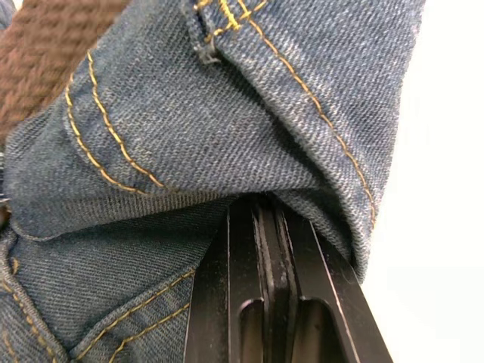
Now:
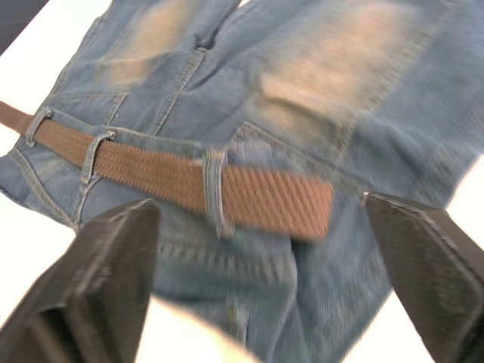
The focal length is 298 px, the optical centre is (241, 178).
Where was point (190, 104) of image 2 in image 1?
out of view
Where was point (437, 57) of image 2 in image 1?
out of view
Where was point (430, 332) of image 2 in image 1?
on the gripper
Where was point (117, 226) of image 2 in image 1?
on the gripper
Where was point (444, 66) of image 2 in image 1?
out of view
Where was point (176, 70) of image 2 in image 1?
out of view
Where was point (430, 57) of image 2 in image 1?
out of view
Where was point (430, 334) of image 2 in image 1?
on the gripper
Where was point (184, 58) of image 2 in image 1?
out of view
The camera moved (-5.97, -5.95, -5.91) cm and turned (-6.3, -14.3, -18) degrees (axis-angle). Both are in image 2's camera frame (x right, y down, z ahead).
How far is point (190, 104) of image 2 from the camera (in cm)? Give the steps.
In image 1: out of view, so can't triangulate
Depth ≈ 29.7 cm
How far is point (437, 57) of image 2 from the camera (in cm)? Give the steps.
In image 1: out of view, so can't triangulate
Depth ≈ 21.8 cm
